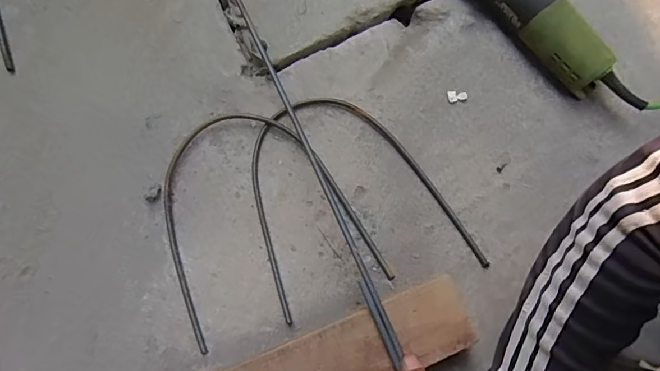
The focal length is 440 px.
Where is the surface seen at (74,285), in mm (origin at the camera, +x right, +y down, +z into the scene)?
(-282, 111, 488)

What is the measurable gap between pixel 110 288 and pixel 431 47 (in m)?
0.48

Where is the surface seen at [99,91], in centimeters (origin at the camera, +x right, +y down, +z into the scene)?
(-28.2, -11.6, 54.0)

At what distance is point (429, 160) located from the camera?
1.754ft

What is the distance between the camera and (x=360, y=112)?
53.9 cm

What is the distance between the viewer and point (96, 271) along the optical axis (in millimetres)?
491

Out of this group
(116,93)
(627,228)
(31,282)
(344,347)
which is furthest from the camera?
(116,93)

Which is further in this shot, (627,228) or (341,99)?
(341,99)

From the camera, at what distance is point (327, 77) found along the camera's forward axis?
0.56 meters

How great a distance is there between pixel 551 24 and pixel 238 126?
394mm

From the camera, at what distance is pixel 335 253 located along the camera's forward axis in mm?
505

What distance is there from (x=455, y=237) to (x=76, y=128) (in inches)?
18.43

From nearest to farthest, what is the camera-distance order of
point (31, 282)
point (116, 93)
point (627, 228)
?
point (627, 228) < point (31, 282) < point (116, 93)

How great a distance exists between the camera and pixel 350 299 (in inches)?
19.47

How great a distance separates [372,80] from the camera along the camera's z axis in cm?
55.9

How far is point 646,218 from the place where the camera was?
0.26m

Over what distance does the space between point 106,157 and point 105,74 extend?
0.351 ft

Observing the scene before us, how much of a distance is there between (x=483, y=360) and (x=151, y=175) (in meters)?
0.42

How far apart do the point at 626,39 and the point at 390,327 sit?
1.653 ft

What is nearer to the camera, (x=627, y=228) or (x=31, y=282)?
(x=627, y=228)

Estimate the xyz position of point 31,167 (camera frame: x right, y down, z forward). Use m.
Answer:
(-0.347, -0.021, 0.514)

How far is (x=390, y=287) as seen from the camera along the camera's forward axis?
495 mm

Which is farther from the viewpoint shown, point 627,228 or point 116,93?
point 116,93
